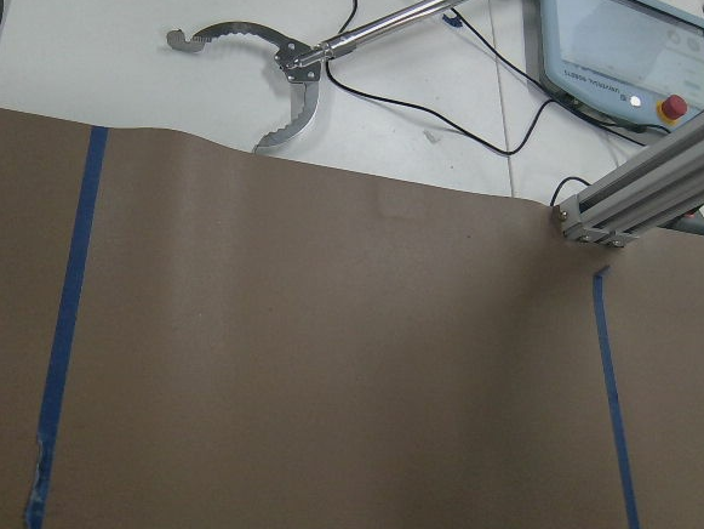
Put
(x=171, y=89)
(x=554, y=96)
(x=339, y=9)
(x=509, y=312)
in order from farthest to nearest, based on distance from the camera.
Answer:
(x=554, y=96) → (x=339, y=9) → (x=171, y=89) → (x=509, y=312)

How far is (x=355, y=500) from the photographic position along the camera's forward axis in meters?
0.352

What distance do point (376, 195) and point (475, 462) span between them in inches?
8.10

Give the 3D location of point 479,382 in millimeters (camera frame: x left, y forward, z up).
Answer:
(-93, 411, -86)

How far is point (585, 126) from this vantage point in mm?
700

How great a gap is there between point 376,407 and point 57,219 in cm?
23.5

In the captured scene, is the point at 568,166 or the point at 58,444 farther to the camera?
the point at 568,166

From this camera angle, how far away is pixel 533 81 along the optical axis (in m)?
0.697

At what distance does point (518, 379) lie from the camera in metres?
0.423

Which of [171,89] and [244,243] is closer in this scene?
[244,243]

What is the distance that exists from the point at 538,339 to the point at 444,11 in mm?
390

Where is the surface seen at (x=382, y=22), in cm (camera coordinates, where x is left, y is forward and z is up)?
(-3.2, 59.3, 25.3)

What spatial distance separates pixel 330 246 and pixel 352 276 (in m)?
0.026

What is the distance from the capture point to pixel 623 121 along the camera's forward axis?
701 mm

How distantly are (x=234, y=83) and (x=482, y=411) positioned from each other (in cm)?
37.8

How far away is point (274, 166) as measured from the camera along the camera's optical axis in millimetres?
411

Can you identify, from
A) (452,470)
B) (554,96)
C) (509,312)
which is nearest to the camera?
(452,470)

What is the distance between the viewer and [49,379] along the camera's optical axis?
31.6 cm

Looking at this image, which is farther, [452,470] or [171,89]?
[171,89]

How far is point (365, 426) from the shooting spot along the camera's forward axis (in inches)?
14.58

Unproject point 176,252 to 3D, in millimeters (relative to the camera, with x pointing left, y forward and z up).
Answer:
(114, 365, 7)

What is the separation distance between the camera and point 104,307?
1.111ft

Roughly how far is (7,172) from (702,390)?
0.555 metres
